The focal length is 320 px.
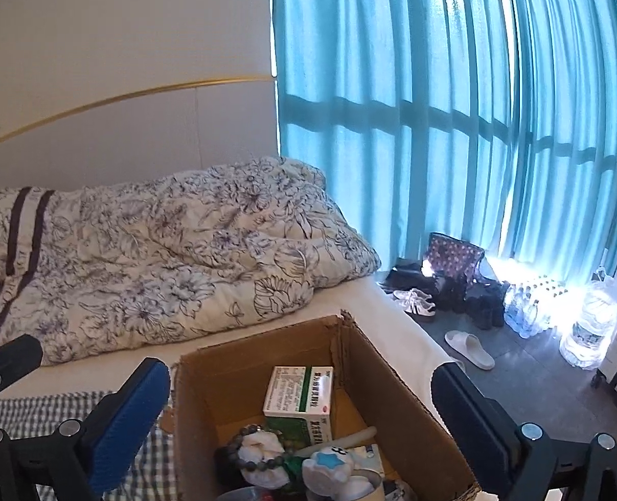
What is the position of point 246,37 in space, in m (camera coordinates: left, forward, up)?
(0.251, 1.081, 0.895)

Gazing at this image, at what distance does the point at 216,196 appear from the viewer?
81.6 centimetres

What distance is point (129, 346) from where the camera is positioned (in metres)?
0.55

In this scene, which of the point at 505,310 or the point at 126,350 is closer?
the point at 126,350

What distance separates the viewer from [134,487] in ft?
0.95

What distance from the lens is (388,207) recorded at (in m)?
1.67

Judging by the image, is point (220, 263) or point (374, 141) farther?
point (374, 141)

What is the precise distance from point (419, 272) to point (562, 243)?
3.321ft

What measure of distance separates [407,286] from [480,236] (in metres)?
0.72

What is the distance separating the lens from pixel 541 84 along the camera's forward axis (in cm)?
140.7

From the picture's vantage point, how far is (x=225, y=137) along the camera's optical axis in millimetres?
1227

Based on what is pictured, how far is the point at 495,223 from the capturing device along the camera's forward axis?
1952 mm

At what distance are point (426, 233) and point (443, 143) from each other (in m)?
0.57

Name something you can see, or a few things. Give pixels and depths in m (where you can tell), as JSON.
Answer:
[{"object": "white slipper", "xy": [469, 349], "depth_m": 1.311}, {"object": "open cardboard box", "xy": [251, 352], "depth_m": 0.371}, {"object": "floral quilt", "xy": [139, 265], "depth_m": 0.737}, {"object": "checked cloth", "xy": [139, 490], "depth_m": 0.287}, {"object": "dark bead bracelet", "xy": [251, 449]}, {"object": "green-and-white medicine box", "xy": [302, 388], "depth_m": 0.353}]

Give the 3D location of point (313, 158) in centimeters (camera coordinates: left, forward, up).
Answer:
(-2.3, 145.6, 43.8)

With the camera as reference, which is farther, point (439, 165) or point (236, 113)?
point (439, 165)

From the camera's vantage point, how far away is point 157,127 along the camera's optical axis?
3.658 ft

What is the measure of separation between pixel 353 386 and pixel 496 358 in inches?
49.49
